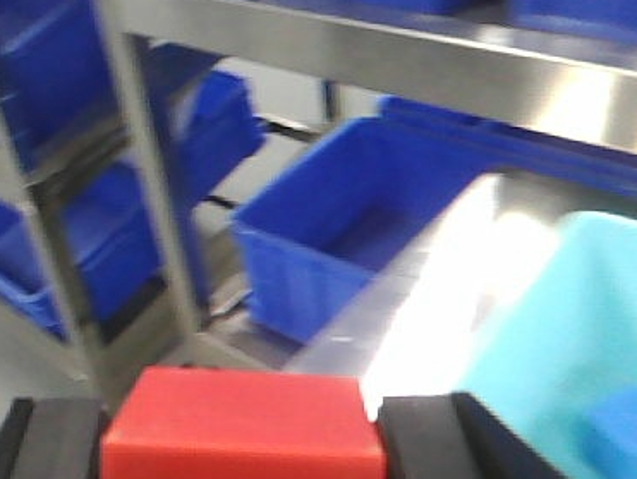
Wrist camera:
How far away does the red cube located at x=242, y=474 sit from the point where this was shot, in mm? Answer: 96
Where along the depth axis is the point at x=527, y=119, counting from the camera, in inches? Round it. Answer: 23
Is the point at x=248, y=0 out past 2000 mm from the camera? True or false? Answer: False.
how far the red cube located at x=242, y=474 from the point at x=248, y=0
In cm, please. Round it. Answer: 66
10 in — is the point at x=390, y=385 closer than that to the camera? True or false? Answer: False.
